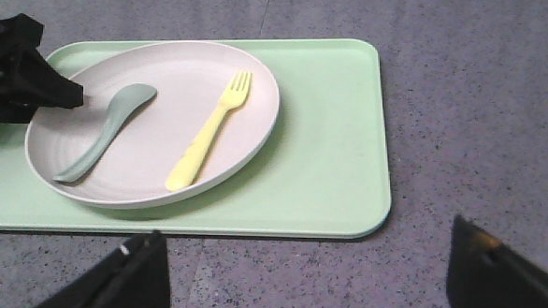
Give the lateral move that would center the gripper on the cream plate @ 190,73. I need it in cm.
Close to 12.0 cm left.
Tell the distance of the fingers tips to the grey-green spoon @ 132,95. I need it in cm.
38.5 cm, roughly.
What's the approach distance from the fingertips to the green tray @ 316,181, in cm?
Close to 24.9 cm.
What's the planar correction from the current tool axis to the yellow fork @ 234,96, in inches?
Move the gripper 2.7 in left and 2.1 in down.
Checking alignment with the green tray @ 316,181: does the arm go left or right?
Right!
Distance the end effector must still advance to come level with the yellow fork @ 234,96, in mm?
348 mm ahead.
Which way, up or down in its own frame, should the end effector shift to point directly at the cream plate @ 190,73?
The gripper should go down.
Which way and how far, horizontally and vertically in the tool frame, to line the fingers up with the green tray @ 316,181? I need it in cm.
To line the gripper up with the green tray @ 316,181 in its own frame, it should move 1.2 cm right and 9.8 cm down.
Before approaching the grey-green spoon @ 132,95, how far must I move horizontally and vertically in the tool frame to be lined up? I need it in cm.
Go 16.8 cm left and 5.1 cm down.
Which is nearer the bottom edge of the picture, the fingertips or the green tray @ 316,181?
The fingertips are nearer the bottom of the picture than the green tray @ 316,181.
